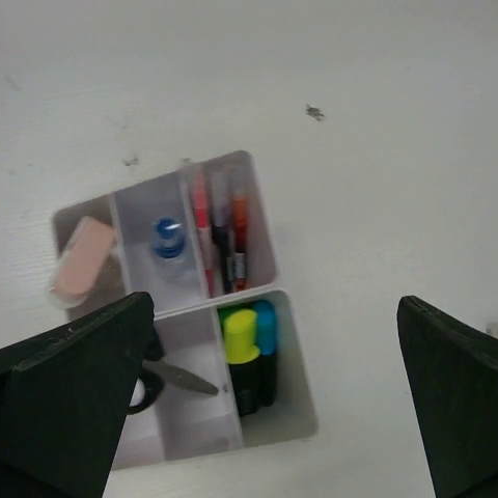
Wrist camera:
With the gripper at the image centre, which of its sides is more likely to bump the beige eraser, right or left?

Left.

To close the sideways distance to the beige eraser, should the arm shift right or left as seen by the wrist camera?

Left.

